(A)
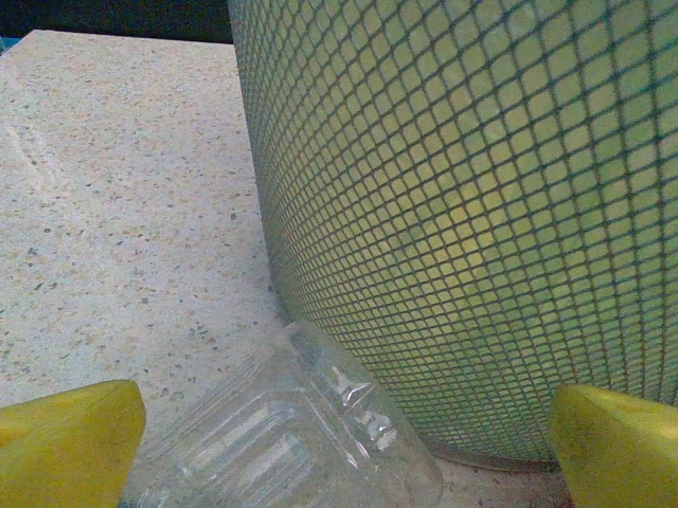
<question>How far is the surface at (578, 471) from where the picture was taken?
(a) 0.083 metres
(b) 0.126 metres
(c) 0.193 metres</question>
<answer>a</answer>
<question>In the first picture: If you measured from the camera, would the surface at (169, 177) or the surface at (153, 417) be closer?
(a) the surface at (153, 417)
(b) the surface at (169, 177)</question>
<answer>a</answer>
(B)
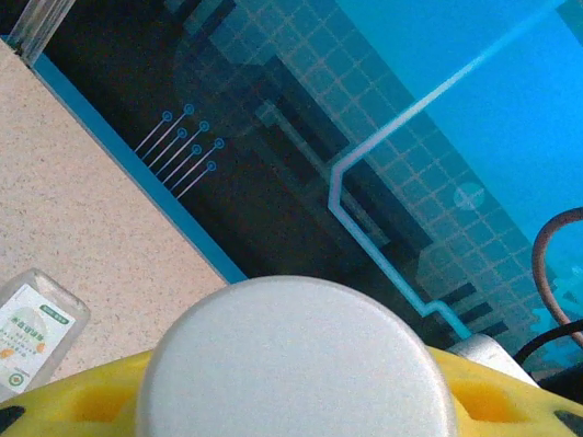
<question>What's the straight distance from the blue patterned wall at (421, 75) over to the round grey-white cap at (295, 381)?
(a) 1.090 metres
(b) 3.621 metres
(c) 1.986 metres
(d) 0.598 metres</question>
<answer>d</answer>
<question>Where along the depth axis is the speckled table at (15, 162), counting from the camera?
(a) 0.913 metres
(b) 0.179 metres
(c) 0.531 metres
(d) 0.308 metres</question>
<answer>c</answer>
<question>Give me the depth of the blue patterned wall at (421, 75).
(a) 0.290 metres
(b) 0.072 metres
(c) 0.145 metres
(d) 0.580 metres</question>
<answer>d</answer>
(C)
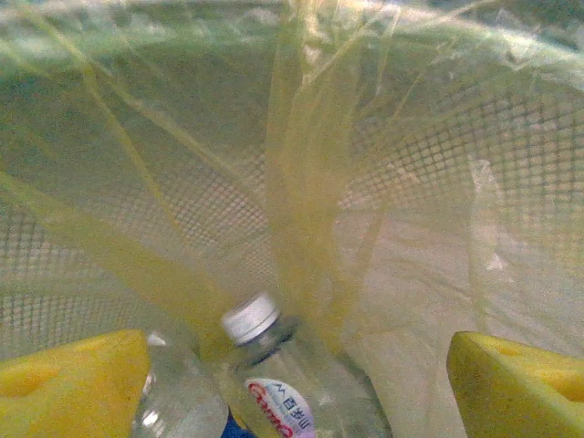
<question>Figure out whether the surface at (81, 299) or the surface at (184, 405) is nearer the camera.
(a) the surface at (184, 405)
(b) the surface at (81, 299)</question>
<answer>b</answer>
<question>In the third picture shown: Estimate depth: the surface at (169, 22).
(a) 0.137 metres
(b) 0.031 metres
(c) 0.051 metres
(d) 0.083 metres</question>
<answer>d</answer>
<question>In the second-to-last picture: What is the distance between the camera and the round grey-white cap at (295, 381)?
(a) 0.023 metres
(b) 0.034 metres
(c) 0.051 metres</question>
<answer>c</answer>
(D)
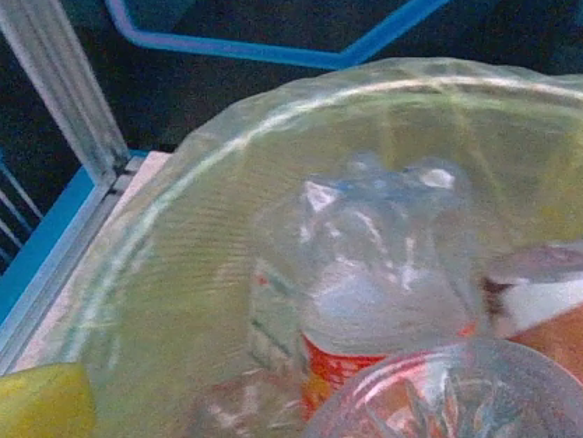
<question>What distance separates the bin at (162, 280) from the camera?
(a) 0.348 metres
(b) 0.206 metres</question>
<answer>b</answer>
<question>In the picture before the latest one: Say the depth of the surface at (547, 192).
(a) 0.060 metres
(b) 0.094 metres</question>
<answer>b</answer>
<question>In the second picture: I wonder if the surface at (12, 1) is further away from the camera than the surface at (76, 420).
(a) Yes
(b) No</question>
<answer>a</answer>
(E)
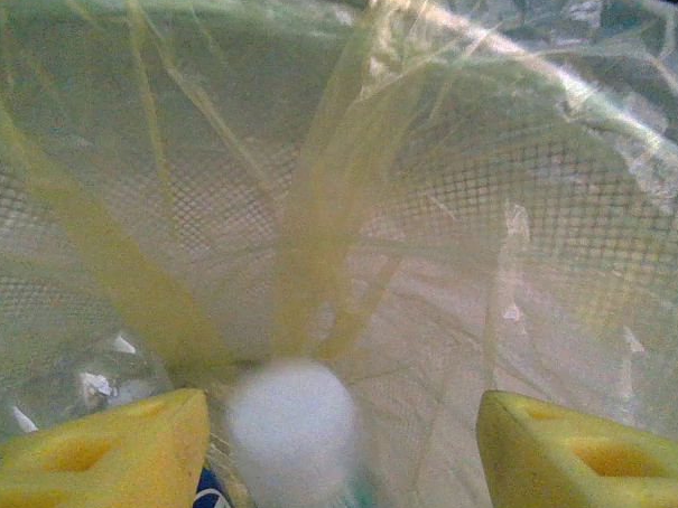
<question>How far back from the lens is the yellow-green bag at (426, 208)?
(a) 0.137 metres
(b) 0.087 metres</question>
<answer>a</answer>
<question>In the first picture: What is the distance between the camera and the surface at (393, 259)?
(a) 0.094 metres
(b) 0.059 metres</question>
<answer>a</answer>
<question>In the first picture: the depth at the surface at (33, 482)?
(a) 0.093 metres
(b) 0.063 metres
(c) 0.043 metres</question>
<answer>b</answer>
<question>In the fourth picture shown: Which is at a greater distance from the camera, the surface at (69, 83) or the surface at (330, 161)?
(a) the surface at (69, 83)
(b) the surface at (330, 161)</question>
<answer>a</answer>
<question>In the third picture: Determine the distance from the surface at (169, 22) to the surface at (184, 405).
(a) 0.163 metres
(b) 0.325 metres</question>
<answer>a</answer>
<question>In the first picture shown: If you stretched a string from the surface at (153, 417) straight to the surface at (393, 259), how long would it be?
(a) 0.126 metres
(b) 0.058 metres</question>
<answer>a</answer>
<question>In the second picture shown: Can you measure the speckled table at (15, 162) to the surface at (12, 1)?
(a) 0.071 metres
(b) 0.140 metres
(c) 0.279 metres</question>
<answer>c</answer>
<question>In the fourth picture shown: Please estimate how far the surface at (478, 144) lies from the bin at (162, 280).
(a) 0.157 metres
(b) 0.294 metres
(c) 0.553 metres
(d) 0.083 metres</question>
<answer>a</answer>
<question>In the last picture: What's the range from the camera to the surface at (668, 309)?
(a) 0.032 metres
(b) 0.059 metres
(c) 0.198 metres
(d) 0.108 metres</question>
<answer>d</answer>
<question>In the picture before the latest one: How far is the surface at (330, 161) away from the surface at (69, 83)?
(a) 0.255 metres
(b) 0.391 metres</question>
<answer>b</answer>
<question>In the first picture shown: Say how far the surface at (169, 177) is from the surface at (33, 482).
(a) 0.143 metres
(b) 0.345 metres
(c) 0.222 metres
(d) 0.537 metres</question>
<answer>c</answer>
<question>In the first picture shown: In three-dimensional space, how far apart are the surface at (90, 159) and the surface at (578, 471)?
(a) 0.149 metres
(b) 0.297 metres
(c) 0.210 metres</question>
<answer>b</answer>
